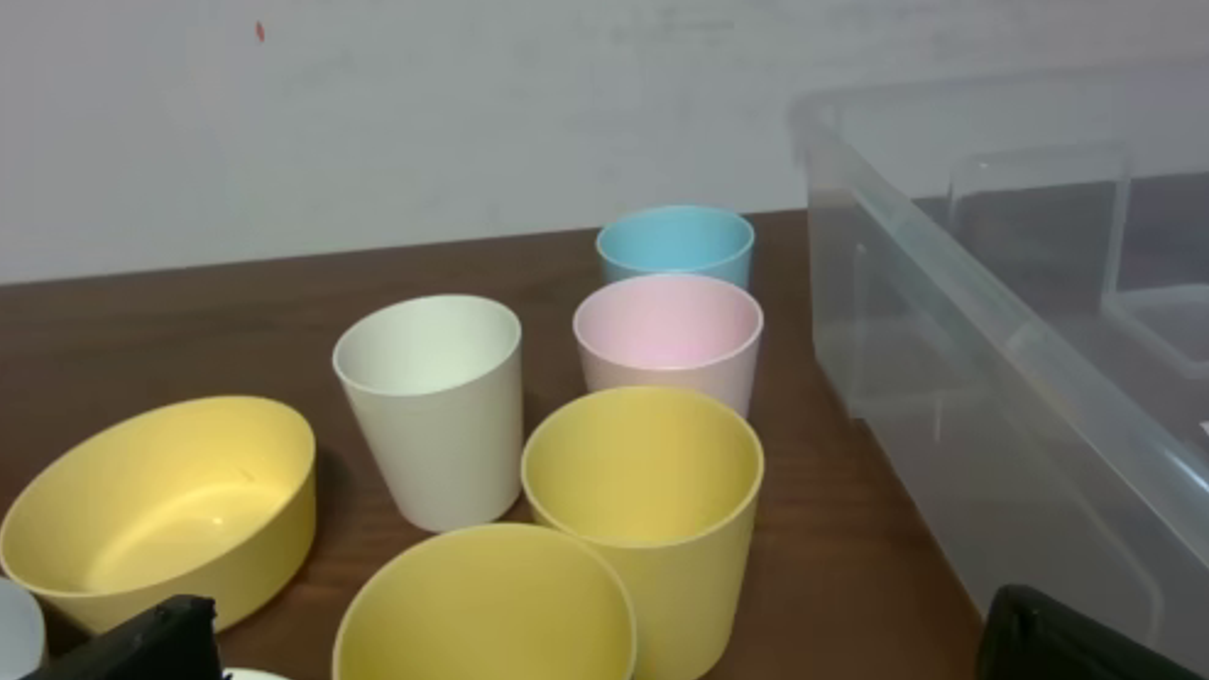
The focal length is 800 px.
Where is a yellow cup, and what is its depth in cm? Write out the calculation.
Position in the image: (644, 456)
Opposite edges: (596, 392), (733, 622)
Size in the image = √((733 - 596)² + (622 - 392)²) = 268 px
True size ≈ 9.0 cm
Distance = focal length × true size / size in the image = 800 × 9.0 / 268 = 26.9 cm
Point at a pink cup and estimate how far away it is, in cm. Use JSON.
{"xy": [666, 326], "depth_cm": 35.6}
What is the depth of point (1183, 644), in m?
0.175
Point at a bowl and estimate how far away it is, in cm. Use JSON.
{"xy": [167, 512], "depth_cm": 36.9}
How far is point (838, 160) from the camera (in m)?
0.334
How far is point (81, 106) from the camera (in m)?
0.556
